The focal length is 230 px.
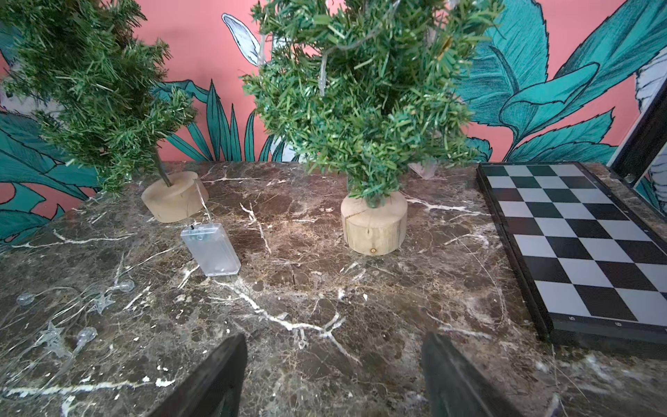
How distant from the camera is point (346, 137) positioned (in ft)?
0.590

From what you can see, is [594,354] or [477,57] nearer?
[594,354]

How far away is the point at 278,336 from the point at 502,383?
21.9 cm

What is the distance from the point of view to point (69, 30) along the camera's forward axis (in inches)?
10.81

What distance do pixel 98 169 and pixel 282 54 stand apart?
318mm

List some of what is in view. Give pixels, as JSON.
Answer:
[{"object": "string light", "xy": [86, 334]}]

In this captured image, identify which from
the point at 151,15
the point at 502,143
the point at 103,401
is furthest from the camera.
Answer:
the point at 151,15

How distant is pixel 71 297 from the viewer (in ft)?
1.165

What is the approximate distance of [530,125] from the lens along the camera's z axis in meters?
0.438

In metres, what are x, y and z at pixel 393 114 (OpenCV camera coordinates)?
(0.041, -0.060, 0.151)

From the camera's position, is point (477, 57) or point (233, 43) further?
point (233, 43)

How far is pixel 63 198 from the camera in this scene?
604 millimetres

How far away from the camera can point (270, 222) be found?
1.377 feet

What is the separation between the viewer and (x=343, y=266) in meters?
0.323

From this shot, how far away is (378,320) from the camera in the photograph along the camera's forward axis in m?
0.261

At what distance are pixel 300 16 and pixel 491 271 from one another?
1.050 ft

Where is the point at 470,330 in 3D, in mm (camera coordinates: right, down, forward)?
(144, 111, 239)

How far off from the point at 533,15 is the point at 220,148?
70.7 cm
